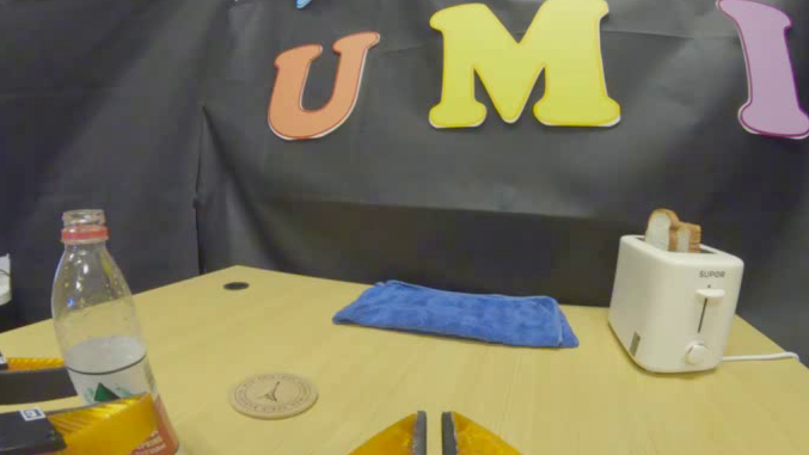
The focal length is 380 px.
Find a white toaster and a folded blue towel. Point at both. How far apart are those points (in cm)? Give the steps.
White toaster: at (675, 302), depth ~ 37.1 cm
Folded blue towel: at (454, 312), depth ~ 58.3 cm
Difference in the image plane ~ 25.0 cm
Depth difference = 58.3 - 37.1 = 21.2 cm
Distance = sqrt(difference in the image plane**2 + depth difference**2) = sqrt(25.0**2 + 21.2**2) = 32.8 cm
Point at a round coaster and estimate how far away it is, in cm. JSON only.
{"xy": [273, 394], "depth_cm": 34.1}
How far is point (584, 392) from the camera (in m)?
0.374
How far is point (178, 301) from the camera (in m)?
0.596
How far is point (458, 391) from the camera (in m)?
0.386
